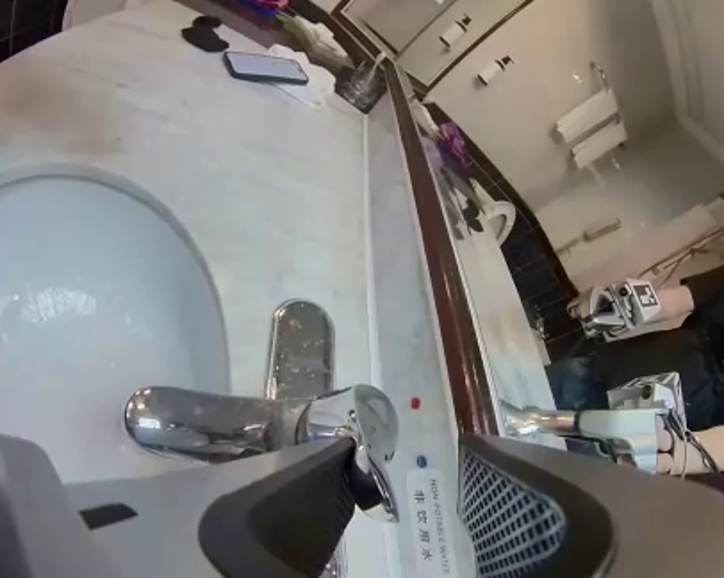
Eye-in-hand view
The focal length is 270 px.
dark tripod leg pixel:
no dark tripod leg visible
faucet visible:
yes
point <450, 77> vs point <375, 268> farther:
point <450, 77>
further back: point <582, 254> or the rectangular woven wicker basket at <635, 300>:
rectangular woven wicker basket not visible
